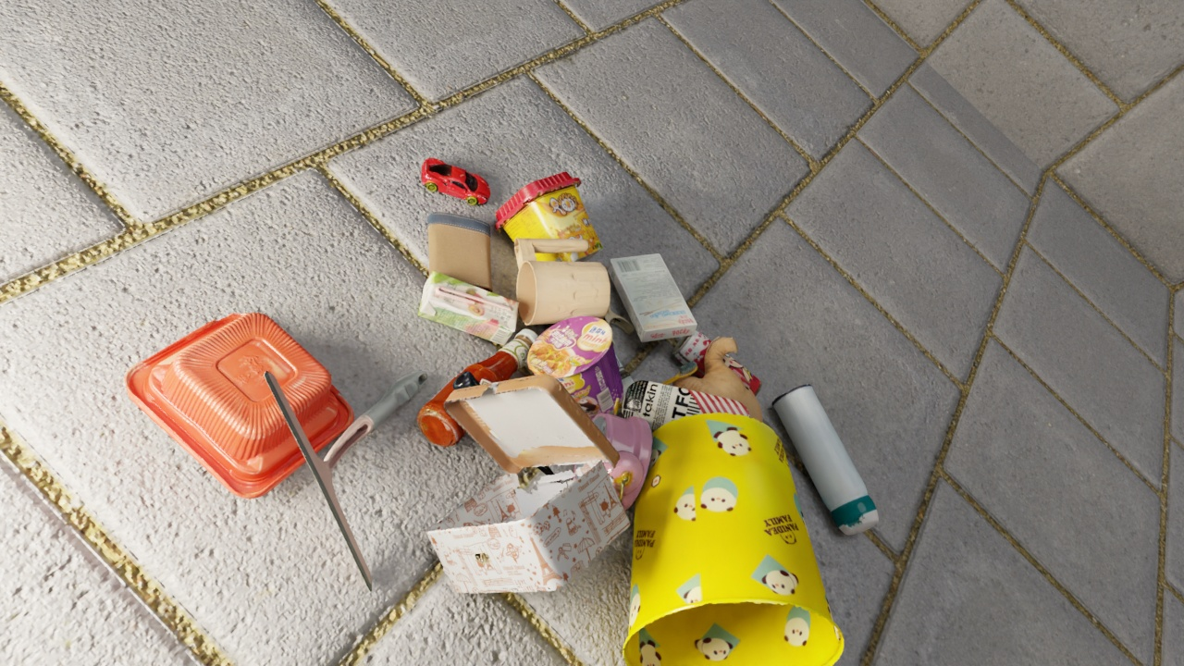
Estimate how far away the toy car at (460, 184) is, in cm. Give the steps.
Opposite edges: (421, 170), (490, 196)
Actual size across the line of sight ~ 10.7 cm
Apparent size = sqrt((490 - 421)**2 + (196 - 170)**2) = 74 px
Focal length ~ 850 px
Distance from the camera = focal length * actual size / apparent size = 850 * 10.7 / 74 = 122.9 cm
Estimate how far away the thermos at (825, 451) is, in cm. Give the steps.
Opposite edges: (788, 391), (864, 531)
Actual size across the line of sight ~ 23.7 cm
Apparent size = sqrt((864 - 788)**2 + (531 - 391)**2) = 159 px
Distance from the camera = focal length * actual size / apparent size = 850 * 23.7 / 159 = 126.7 cm
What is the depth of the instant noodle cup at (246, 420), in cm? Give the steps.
Opposite edges: (175, 341), (300, 466)
Actual size across the line of sight ~ 18.1 cm
Apparent size = sqrt((300 - 175)**2 + (466 - 341)**2) = 177 px
Distance from the camera = focal length * actual size / apparent size = 850 * 18.1 / 177 = 86.9 cm
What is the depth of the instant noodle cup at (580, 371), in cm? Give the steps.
Opposite edges: (527, 364), (619, 365)
Actual size across the line of sight ~ 11.7 cm
Apparent size = sqrt((619 - 527)**2 + (365 - 364)**2) = 92 px
Distance from the camera = focal length * actual size / apparent size = 850 * 11.7 / 92 = 108.1 cm
